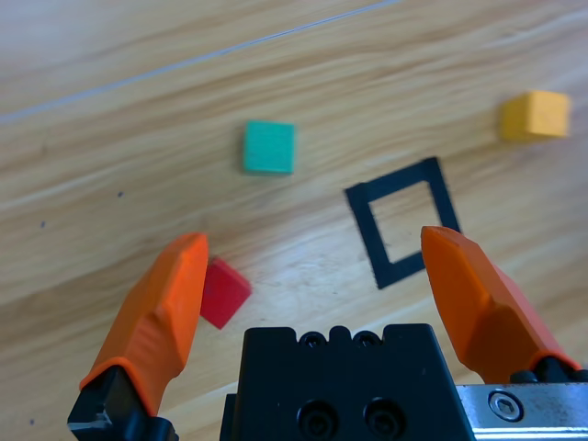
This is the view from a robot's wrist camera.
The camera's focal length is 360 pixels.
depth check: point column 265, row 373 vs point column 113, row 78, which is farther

point column 113, row 78

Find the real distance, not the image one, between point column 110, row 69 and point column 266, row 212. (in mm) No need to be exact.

about 182 mm

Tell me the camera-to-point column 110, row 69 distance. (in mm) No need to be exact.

about 308 mm

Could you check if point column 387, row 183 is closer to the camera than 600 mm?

yes

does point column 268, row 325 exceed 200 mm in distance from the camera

yes

